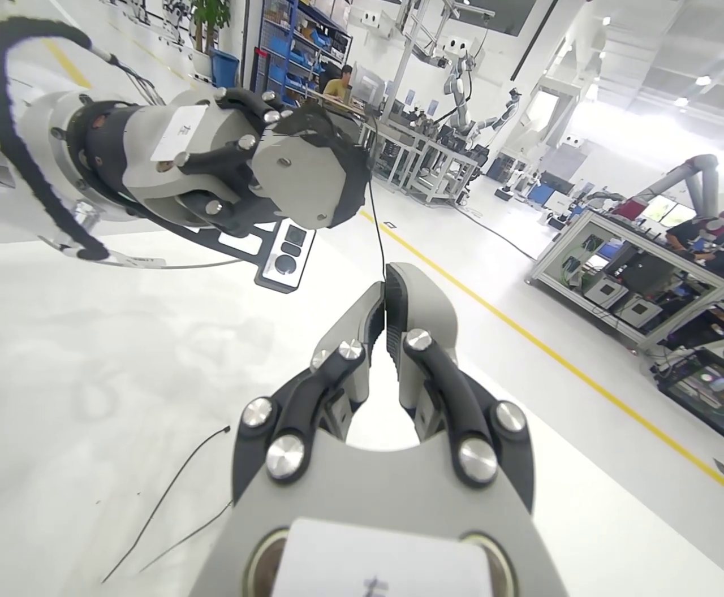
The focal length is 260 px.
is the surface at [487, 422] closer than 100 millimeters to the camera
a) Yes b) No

a

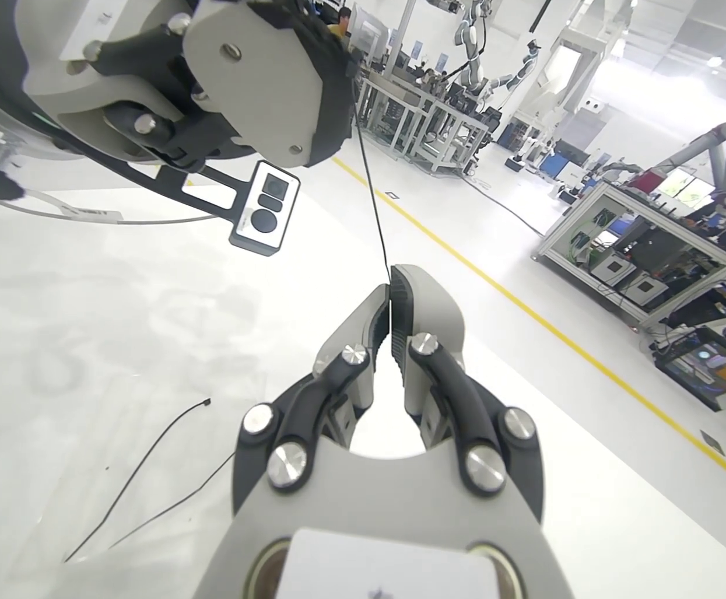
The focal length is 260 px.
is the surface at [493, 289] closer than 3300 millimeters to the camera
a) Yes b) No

a

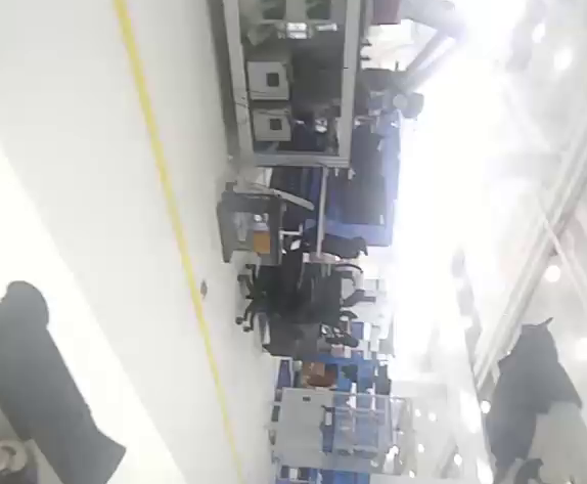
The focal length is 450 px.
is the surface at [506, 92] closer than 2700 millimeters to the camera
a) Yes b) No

b

